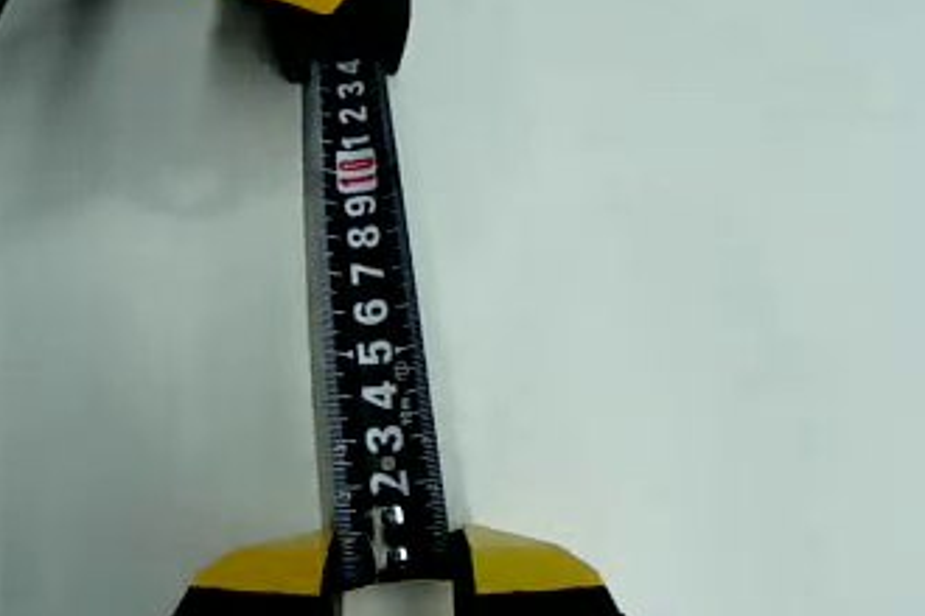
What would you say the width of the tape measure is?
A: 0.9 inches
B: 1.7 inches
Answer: A: 0.9 inches
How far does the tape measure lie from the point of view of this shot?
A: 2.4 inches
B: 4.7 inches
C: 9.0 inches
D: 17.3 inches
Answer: B: 4.7 inches
